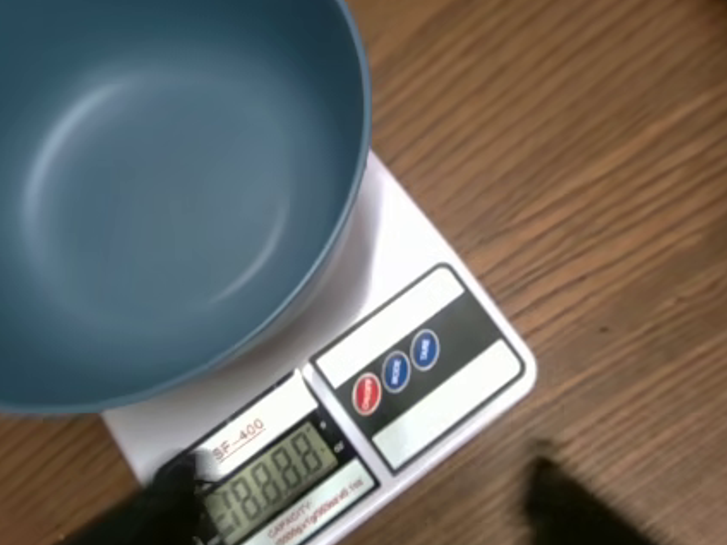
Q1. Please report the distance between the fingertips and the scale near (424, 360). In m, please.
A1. The gap is 0.126 m.

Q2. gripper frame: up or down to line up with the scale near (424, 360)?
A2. Move the gripper down.

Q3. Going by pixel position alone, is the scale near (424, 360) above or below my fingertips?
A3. In the photo, the scale near (424, 360) is above the fingertips.

